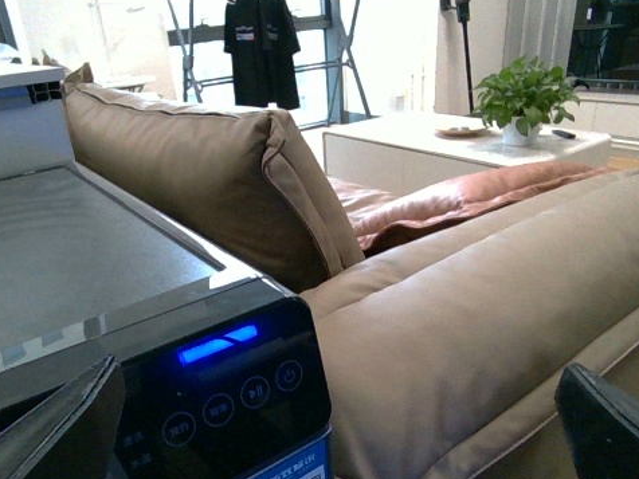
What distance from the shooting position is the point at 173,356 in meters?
0.26

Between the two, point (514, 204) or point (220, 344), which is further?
point (514, 204)

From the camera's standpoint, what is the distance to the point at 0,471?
64 millimetres

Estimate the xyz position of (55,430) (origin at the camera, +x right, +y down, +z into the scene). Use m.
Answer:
(-0.038, 0.027, 0.072)

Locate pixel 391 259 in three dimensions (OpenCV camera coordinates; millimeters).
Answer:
(88, 26, 673)

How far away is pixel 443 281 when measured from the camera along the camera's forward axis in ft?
1.89

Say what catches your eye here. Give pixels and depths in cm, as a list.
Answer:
- beige sofa (459, 297): 54.3 cm

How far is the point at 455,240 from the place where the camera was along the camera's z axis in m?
0.72

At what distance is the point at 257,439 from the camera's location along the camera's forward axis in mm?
294

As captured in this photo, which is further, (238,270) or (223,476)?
(238,270)

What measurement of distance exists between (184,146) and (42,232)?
0.32m

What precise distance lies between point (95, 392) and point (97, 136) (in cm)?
98.4

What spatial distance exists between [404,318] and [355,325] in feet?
0.15

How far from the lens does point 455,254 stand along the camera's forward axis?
655mm

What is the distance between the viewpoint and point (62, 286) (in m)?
0.34

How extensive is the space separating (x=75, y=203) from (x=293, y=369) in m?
0.34

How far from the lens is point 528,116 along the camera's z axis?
2308mm

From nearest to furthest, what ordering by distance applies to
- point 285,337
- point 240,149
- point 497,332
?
1. point 285,337
2. point 497,332
3. point 240,149
